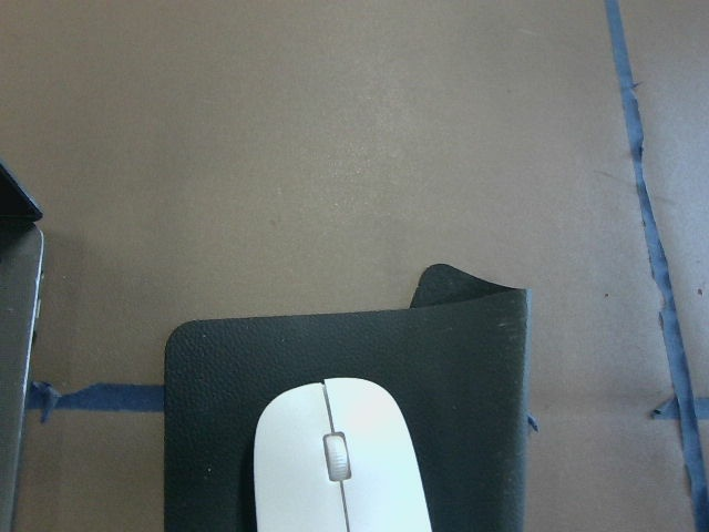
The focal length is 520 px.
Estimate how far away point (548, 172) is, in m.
0.267
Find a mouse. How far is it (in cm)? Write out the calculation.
Position in the image: (336, 466)
Edges: (254, 454), (414, 454)
Size in the image = 414 - 254 = 160 px
Physical size ≈ 5.5 cm
Depth = focal length * physical size / size in the image = 520 * 5.5 / 160 = 17.9 cm
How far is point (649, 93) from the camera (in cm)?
30.0
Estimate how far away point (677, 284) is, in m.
0.260
